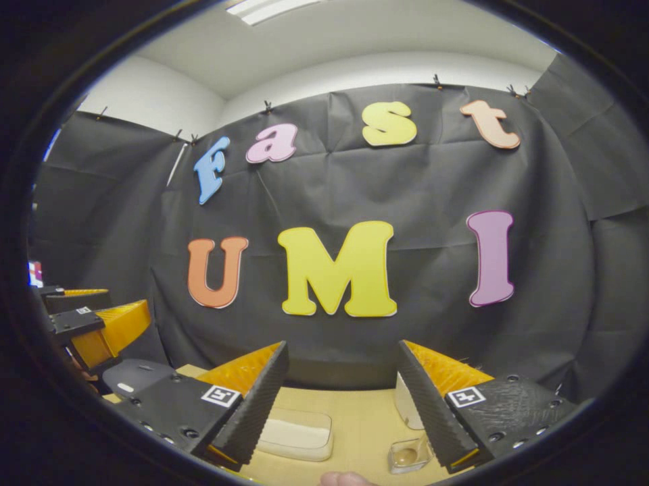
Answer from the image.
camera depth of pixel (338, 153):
729 millimetres
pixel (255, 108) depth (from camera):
1050 millimetres
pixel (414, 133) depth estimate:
653 millimetres
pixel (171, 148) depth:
986 millimetres
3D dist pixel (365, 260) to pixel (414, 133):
538 millimetres
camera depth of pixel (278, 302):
673 millimetres
